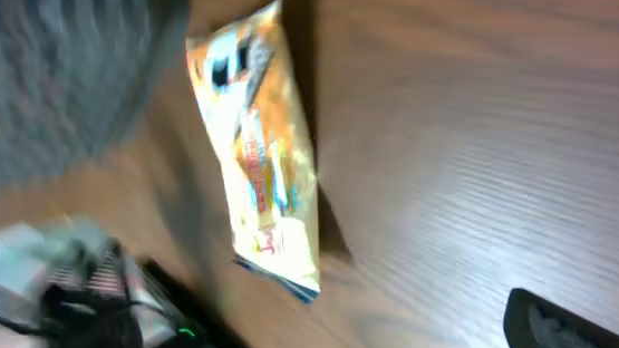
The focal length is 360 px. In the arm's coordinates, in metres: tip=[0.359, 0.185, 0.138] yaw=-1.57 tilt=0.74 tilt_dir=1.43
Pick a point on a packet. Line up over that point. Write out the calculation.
Packet: at (238, 58)
Where the gripper would land: (493, 195)
Error right in the picture ≈ -0.154 m
Error up in the picture ≈ 0.072 m
Picture right, in the arm's axes = (cos(yaw), sin(yaw)) = (cos(-1.57), sin(-1.57)) = (0.001, -1.000)
Picture up, in the arm's axes = (-sin(yaw), cos(yaw)) = (1.000, 0.001)
Move = error right × picture right + error up × picture up = -0.154 × (0.001, -1.000) + 0.072 × (1.000, 0.001) = (0.072, 0.154) m
New position = tip + move = (0.359, 0.185) + (0.072, 0.154) = (0.431, 0.339) m
Distance to move = √(0.072² + 0.154²) = 0.170 m
Lined up already (within 0.02 m)? 0.170 ≥ 0.02, so no
